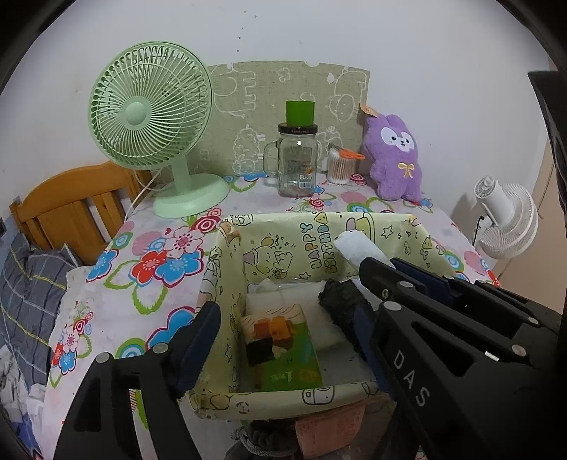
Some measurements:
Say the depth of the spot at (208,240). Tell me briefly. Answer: Estimated at 32.4 cm.
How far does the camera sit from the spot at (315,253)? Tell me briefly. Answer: That's 21.6 cm.
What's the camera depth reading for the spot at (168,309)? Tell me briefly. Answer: Approximately 22.7 cm.
